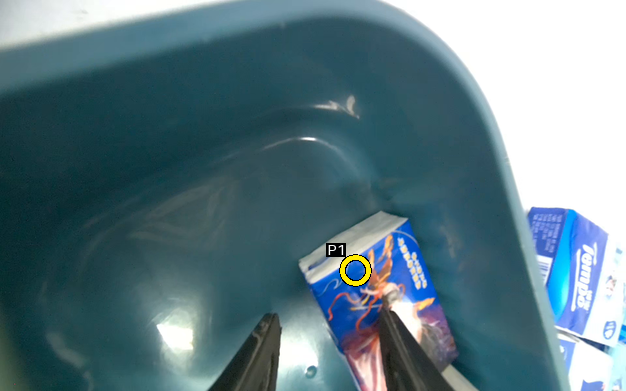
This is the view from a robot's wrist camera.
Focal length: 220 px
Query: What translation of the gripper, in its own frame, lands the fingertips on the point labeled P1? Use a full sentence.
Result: The TCP reaches the point labeled P1 after a tool-frame translation of 0.5 inches right, 0.9 inches up and 0.2 inches forward.
